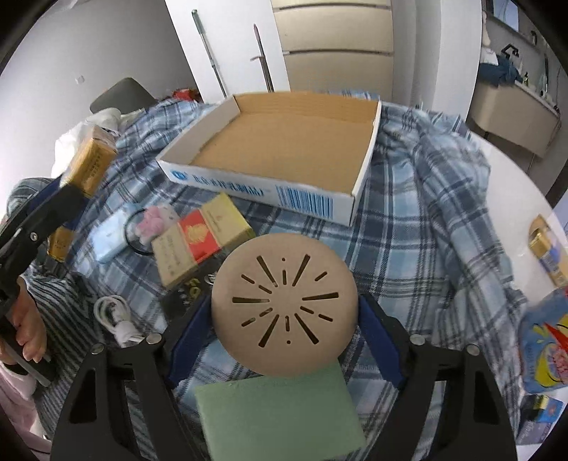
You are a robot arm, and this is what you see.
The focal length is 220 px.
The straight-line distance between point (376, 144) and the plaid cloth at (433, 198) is 108 mm.
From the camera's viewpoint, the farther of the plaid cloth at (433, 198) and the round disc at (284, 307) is the plaid cloth.
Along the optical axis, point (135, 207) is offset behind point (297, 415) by 109 mm.
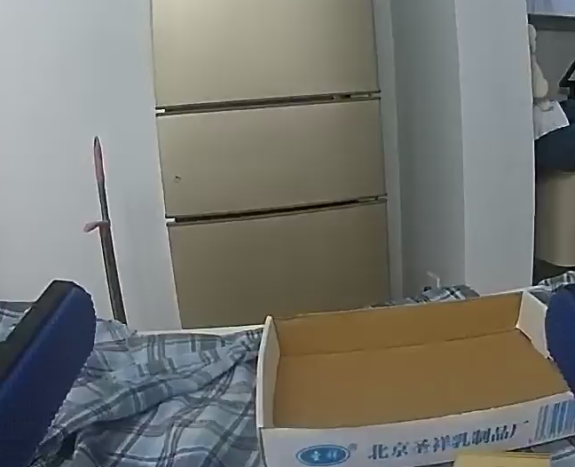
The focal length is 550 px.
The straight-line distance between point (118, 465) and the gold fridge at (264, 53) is 1018 mm.
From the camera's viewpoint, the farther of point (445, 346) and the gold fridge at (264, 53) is the gold fridge at (264, 53).
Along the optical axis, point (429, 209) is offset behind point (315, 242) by 370 mm.
